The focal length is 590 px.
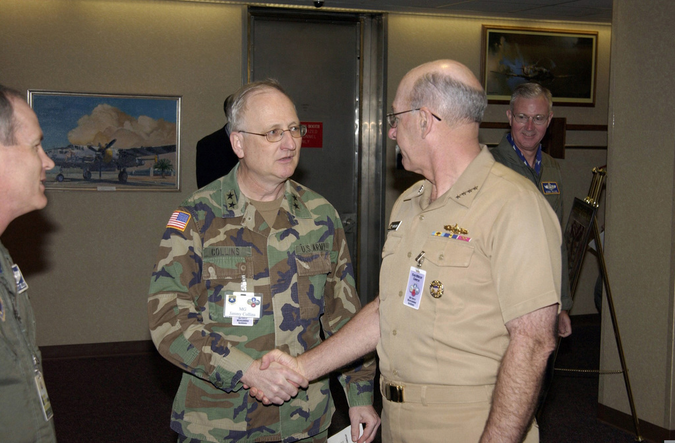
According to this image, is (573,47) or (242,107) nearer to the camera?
(242,107)

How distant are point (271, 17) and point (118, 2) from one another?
144 cm

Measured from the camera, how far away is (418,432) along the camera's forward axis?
1706 mm

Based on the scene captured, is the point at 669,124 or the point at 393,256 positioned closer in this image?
the point at 393,256

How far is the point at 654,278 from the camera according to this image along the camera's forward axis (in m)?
3.91

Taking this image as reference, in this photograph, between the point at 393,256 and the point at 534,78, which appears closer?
the point at 393,256

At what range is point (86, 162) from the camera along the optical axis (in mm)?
5621

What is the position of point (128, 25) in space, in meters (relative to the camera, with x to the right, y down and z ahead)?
(-1.96, -1.85, 5.60)

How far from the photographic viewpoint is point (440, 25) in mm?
6215

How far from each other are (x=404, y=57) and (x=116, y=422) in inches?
170

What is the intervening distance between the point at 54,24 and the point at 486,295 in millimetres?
5276

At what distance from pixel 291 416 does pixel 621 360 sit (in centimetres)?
276

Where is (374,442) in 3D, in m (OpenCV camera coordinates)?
(0.24, 1.45, 3.91)

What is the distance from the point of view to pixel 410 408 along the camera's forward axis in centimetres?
172

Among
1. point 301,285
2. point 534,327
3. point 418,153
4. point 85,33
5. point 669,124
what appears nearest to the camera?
point 534,327

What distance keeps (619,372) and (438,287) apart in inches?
120

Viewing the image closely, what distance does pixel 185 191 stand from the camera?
5836 mm

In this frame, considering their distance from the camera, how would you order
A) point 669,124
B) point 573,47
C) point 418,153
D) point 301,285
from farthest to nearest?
point 573,47, point 669,124, point 301,285, point 418,153

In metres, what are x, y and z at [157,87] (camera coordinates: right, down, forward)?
(-1.73, -1.29, 5.70)

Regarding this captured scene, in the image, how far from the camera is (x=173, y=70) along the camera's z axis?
5719 mm

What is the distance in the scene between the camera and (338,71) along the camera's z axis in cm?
617

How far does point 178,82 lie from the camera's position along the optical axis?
5.74 meters

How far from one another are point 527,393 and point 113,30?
530 cm
